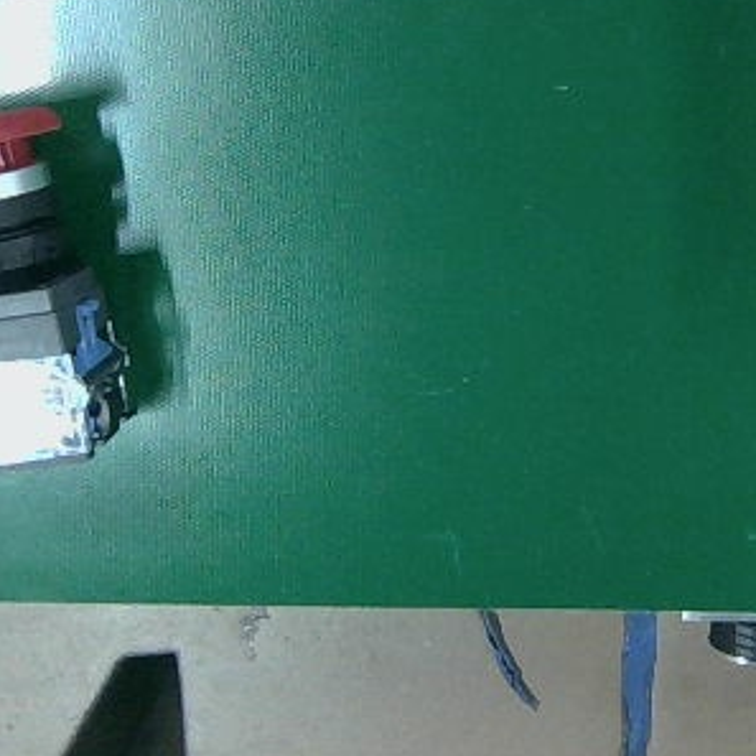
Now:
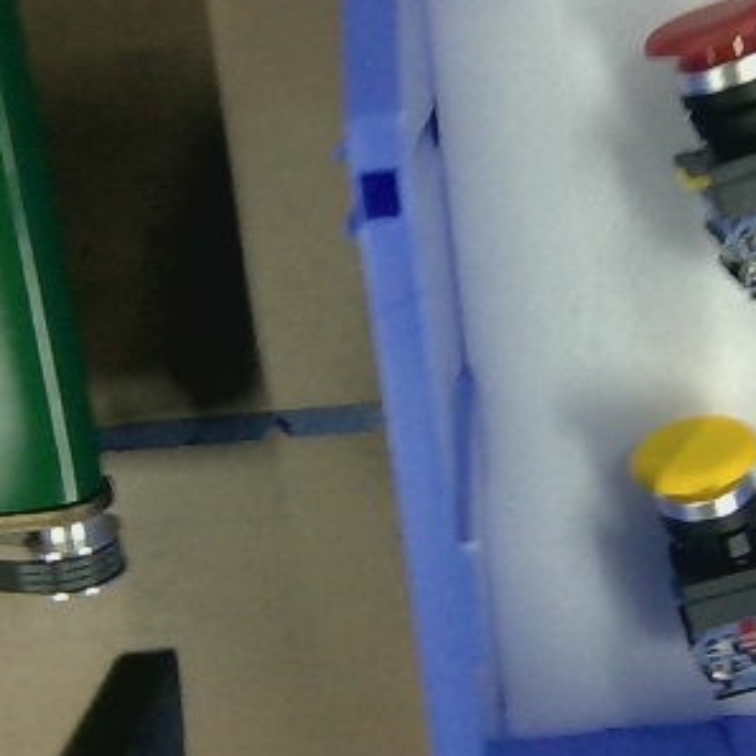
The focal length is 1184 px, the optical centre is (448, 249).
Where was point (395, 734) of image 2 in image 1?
out of view
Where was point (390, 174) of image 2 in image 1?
out of view
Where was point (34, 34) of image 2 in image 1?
out of view
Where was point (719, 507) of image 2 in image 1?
out of view
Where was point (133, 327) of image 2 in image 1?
out of view
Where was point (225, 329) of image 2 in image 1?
out of view
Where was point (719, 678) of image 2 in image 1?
out of view
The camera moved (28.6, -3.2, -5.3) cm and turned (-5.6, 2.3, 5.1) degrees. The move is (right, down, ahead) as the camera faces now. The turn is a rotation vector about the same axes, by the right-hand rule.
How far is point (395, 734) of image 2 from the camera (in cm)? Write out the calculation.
Same point in image 1: out of view, so can't triangulate
Depth by eye ≈ 43.0 cm
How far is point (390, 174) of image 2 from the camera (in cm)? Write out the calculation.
Same point in image 1: out of view, so can't triangulate
Depth by eye ≈ 24.2 cm
